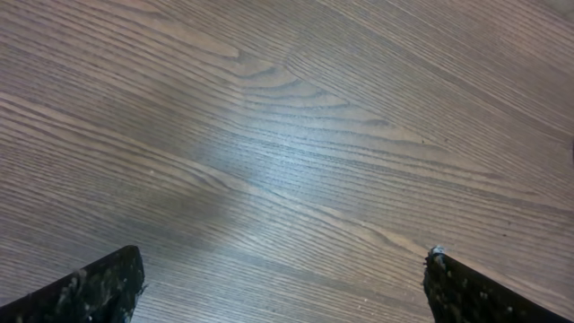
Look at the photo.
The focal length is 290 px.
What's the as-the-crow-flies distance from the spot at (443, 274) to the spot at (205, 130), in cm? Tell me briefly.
Somewhere around 25.0 centimeters.
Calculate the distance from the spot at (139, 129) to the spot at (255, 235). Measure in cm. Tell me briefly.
15.4 centimeters
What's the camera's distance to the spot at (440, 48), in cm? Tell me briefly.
Estimated at 36.3 centimeters.
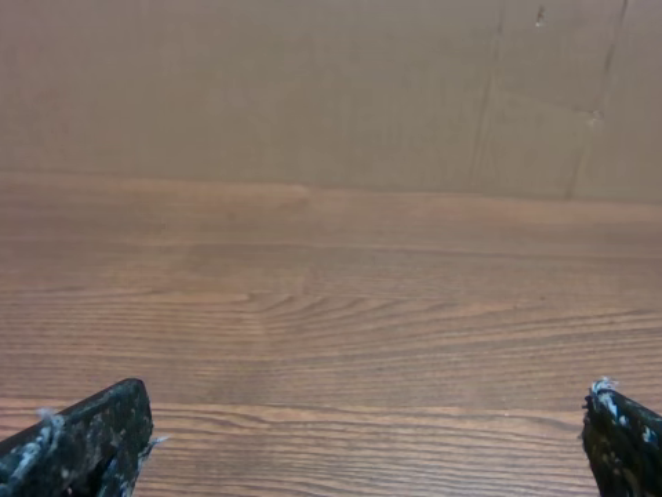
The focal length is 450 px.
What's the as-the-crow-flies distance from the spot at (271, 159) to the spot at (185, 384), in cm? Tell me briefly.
Somewhere around 36.3 centimeters.
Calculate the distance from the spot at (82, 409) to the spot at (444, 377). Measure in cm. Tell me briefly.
27.9 centimeters
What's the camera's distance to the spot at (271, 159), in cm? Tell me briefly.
Estimated at 61.2 centimeters.
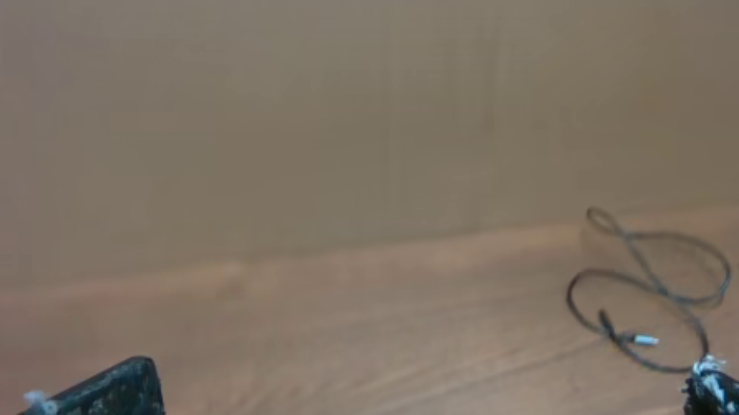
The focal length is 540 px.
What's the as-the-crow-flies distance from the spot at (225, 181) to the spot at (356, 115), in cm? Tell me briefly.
Somewhere around 20.1 centimeters.
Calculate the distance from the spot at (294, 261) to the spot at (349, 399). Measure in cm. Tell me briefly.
26.7 centimeters
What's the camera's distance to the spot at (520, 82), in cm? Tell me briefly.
Estimated at 75.4 centimeters.
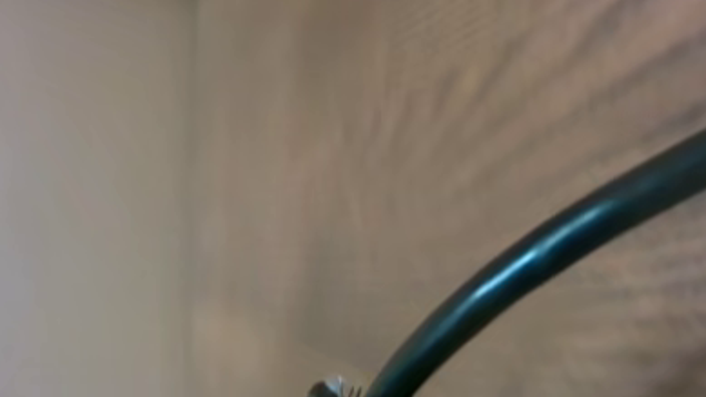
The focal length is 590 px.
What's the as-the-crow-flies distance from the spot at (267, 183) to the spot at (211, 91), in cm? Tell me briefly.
Somewhere around 25.8 centimeters.
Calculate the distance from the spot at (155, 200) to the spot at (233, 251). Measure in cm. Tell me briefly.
25.8 centimeters
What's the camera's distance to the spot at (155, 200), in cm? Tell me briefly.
Estimated at 73.4 centimeters.
